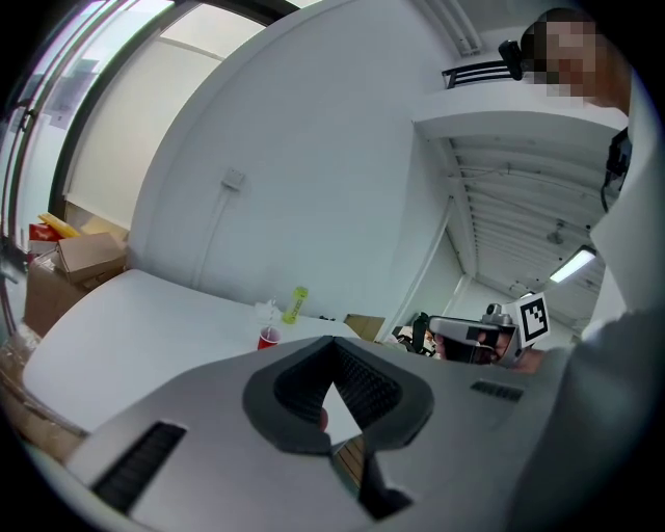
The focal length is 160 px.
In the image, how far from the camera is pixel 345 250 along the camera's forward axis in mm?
976

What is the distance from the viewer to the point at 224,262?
622mm

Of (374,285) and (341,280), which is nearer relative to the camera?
(341,280)

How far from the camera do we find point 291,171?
640mm

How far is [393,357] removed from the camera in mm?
79

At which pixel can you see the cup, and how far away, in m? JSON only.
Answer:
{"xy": [268, 338], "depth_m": 0.443}

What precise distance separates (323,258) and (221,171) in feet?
2.144

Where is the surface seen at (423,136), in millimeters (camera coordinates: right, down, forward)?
(780, -1101, 1011)

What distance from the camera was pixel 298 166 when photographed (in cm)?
64.8

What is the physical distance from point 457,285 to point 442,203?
4.260 metres

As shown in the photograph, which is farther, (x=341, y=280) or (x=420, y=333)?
(x=420, y=333)

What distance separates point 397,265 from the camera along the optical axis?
4.523 feet

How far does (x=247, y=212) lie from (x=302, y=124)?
479 mm

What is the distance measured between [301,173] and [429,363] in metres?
0.794

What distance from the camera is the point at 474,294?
13.814 ft

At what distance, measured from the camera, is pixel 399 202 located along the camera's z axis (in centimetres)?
110.6

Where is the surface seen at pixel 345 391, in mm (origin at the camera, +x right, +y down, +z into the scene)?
(9, 85, 88)

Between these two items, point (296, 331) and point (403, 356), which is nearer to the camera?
point (403, 356)
